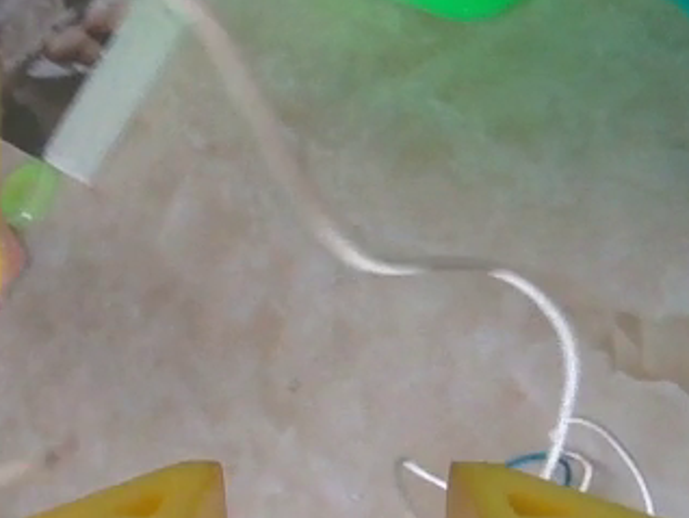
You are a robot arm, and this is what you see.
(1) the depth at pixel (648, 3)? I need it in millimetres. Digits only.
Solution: 339
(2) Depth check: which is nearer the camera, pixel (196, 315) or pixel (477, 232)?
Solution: pixel (477, 232)
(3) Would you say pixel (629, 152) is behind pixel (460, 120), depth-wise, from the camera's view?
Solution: no
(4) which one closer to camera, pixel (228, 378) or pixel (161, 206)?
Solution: pixel (228, 378)
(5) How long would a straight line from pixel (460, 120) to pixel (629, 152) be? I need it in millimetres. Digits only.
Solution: 80
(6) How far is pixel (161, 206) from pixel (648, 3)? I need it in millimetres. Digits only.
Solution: 271
